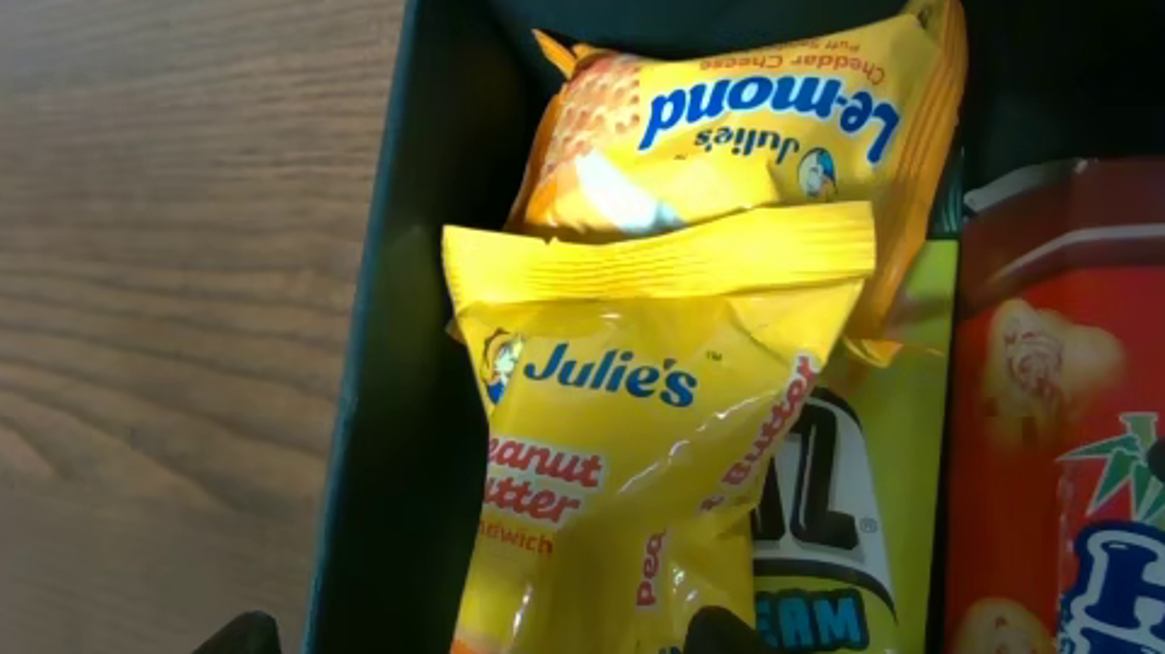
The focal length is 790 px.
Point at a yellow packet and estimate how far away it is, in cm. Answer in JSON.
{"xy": [810, 119], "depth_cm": 10.7}
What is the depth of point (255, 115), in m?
0.246
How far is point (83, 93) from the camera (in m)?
0.288
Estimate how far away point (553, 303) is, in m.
0.114
